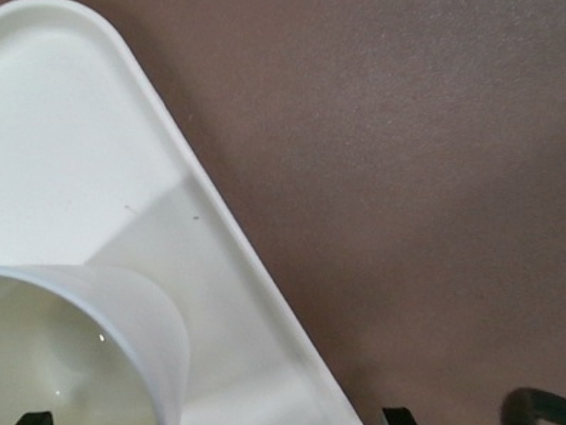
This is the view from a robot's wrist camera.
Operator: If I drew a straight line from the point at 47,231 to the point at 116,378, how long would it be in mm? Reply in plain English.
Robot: As the crow flies, the point at 47,231 to the point at 116,378 is 57mm.
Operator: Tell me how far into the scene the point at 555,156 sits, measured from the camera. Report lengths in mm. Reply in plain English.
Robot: Measured from the camera, the point at 555,156 is 191mm away.
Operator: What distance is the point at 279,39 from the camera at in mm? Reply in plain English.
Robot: The distance between the lens and the point at 279,39 is 191mm.
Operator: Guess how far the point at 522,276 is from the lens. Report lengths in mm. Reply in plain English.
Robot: The depth of the point at 522,276 is 192mm.
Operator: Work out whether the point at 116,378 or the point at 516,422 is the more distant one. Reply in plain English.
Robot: Between the point at 116,378 and the point at 516,422, the one lying at greater depth is the point at 116,378.
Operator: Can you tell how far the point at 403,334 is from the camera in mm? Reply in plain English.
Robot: Looking through the camera, the point at 403,334 is about 193mm away.
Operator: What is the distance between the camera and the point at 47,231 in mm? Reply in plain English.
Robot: The z-distance from the camera to the point at 47,231 is 190mm.
